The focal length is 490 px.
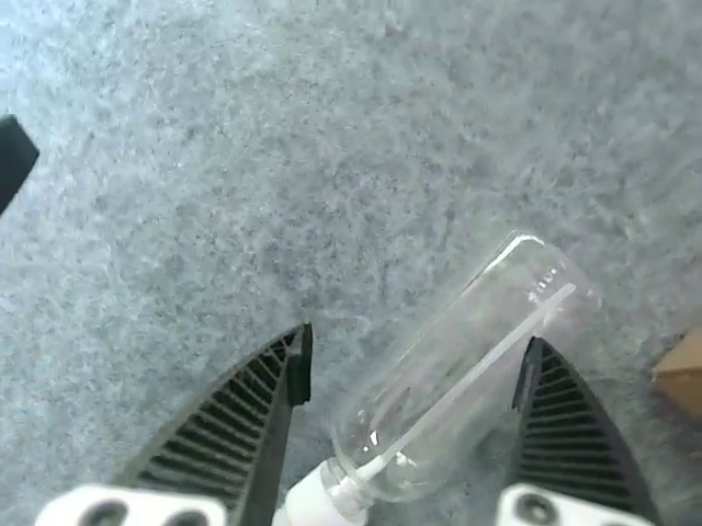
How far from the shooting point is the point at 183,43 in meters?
0.263

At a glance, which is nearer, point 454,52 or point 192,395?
point 192,395

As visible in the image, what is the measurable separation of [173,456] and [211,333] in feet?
0.411

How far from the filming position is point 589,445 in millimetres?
90

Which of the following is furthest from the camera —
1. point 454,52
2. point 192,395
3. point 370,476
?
point 454,52

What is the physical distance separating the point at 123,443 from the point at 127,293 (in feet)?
0.204

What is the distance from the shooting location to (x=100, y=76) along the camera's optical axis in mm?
259

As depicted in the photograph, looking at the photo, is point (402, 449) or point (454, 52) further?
point (454, 52)

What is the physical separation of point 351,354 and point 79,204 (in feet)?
0.485

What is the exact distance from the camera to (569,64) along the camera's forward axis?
0.779ft

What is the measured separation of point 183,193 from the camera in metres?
0.231

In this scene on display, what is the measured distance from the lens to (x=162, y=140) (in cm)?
24.2

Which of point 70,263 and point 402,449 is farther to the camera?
point 70,263

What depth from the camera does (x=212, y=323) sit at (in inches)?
8.22

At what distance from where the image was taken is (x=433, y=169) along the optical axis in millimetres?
225

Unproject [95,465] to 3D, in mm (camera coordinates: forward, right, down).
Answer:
(194, -104, 79)

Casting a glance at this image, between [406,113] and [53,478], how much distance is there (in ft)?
0.709

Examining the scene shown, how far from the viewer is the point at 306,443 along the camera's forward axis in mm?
189

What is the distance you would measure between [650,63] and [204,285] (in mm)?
229

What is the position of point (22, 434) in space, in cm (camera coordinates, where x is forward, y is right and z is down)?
(20.1, -13.8, 7.0)

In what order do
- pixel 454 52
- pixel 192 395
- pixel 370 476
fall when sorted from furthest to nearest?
pixel 454 52
pixel 192 395
pixel 370 476

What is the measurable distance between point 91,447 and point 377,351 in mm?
120

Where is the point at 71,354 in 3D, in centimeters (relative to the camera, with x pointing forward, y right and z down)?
(21.0, -12.3, 3.8)
